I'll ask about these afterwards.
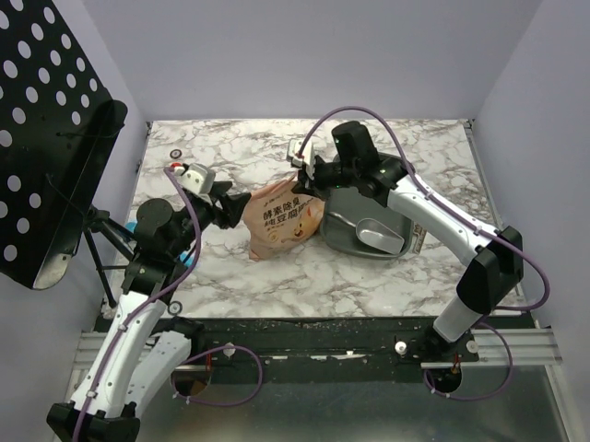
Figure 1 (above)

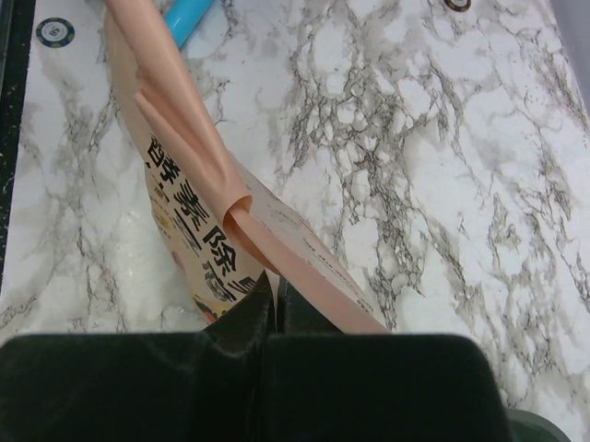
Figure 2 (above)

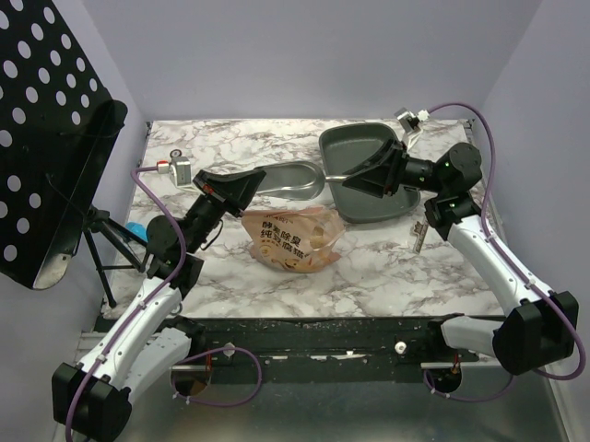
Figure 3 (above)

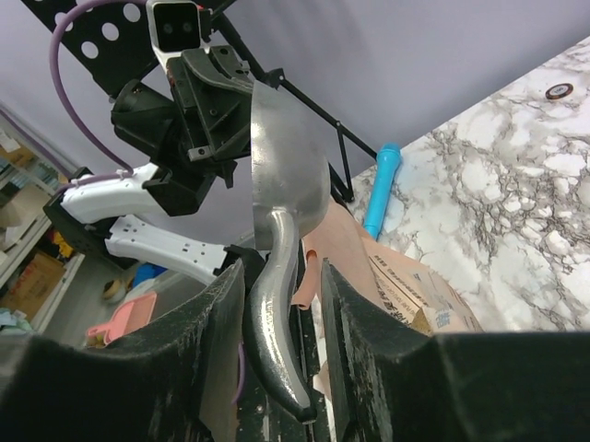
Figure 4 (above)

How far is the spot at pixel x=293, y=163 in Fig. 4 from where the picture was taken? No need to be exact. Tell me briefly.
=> The camera is 0.18 meters from the spot at pixel x=293, y=163 in Fig. 4.
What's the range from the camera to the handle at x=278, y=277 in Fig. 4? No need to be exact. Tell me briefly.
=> Roughly 0.14 meters from the viewpoint.
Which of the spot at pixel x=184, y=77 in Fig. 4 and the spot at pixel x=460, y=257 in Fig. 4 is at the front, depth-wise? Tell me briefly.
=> Pretty sure it's the spot at pixel x=184, y=77 in Fig. 4.
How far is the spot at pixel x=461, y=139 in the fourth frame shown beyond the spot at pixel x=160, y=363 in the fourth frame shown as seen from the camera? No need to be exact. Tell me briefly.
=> That's about 0.64 meters.
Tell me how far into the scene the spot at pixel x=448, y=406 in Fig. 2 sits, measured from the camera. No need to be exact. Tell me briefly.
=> Looks like 0.03 meters.
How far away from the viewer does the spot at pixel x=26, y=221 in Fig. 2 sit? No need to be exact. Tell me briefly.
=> Roughly 0.36 meters from the viewpoint.
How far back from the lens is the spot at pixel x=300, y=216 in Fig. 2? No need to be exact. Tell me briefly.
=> Roughly 0.40 meters.
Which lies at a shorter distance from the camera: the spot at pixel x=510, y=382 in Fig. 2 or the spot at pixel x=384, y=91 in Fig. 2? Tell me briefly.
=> The spot at pixel x=510, y=382 in Fig. 2 is in front.
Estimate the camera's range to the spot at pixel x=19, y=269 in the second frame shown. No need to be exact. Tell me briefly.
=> It's 0.35 meters away.
